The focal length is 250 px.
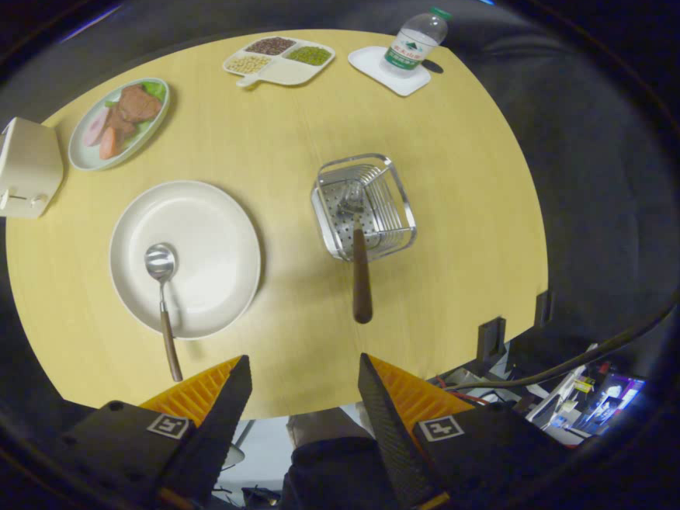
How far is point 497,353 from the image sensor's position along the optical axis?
35.1cm

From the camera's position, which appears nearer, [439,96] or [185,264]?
[185,264]

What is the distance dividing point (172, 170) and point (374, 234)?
28.5 centimetres

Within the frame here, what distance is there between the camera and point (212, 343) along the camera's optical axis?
0.914 feet

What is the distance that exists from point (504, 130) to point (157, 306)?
699mm

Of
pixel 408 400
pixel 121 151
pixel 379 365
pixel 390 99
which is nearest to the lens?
pixel 408 400

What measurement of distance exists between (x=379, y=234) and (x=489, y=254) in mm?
201

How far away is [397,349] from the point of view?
0.326 meters

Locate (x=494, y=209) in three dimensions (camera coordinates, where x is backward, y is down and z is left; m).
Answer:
(-0.364, -0.089, -0.260)

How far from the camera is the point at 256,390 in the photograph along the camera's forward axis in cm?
28.7

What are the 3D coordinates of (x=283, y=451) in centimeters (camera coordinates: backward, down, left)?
(-95.9, 123.0, 27.5)

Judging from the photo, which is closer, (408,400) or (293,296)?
(408,400)

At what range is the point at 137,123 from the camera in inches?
9.13

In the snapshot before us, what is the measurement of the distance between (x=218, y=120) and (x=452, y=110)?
39.5 cm

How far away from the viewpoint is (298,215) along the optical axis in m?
0.304

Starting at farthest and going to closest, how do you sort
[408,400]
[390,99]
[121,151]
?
[390,99] > [121,151] > [408,400]

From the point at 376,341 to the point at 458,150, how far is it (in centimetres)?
36.1

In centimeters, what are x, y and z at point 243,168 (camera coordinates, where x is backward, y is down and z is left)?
(-29.1, -12.8, 12.0)

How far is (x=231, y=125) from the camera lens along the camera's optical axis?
11.28 inches

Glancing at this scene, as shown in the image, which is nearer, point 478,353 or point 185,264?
point 185,264

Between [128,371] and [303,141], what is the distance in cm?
47.1

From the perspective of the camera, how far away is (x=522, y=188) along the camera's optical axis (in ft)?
1.262

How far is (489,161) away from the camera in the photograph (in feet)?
1.203
